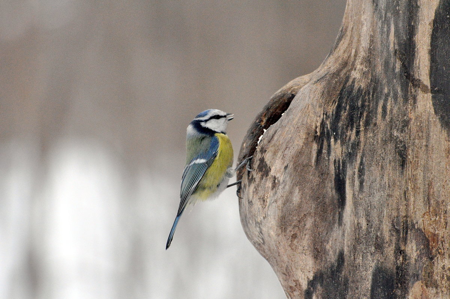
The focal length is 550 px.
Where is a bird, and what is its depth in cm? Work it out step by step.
Position in the image: (204, 161)
Opposite edges: (167, 249), (219, 110)
Apparent span = sqrt((219 - 167)^2 + (249 - 110)^2) = 148 px
Real span: about 10.7 cm
Distance = focal length * real span / apparent span = 550 * 10.7 / 148 = 39.8 cm
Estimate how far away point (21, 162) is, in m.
0.495
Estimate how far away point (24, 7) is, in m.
0.499
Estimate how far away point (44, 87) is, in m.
0.487
